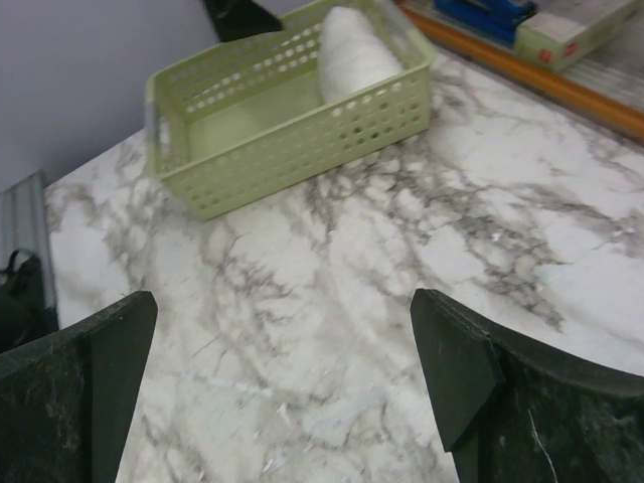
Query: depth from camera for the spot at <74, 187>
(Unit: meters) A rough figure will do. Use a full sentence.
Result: In camera coordinates, the spot at <74, 187> has a depth of 0.59 m.
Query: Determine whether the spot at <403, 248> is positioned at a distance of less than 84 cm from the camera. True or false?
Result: true
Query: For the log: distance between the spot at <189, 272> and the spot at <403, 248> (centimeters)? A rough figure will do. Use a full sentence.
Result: The estimated distance from the spot at <403, 248> to the spot at <189, 272> is 22 cm.
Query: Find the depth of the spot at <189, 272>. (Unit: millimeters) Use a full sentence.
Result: The camera is separated from the spot at <189, 272> by 442 mm.
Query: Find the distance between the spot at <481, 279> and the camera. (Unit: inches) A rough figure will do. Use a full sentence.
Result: In camera coordinates, the spot at <481, 279> has a depth of 14 in.
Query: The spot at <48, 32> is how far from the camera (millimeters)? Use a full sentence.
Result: In this image, the depth of the spot at <48, 32> is roughly 543 mm.
